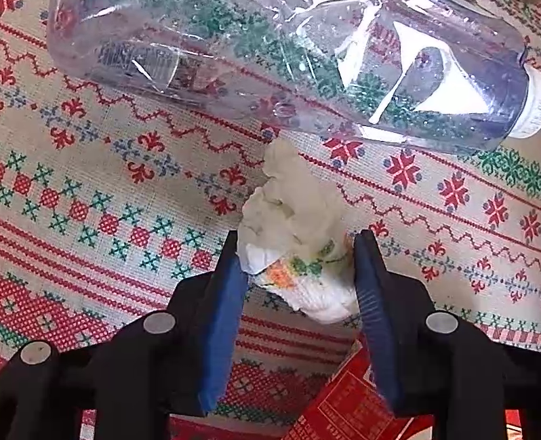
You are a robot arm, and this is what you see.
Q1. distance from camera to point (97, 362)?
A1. Approximately 3.1 in.

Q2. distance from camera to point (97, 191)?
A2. Approximately 5.1 in.

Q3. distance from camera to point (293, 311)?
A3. Approximately 5.9 in.

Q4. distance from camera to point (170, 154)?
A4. Approximately 5.3 in.

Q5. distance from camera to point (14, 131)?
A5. Approximately 4.7 in.

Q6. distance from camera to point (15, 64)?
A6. Approximately 4.7 in.

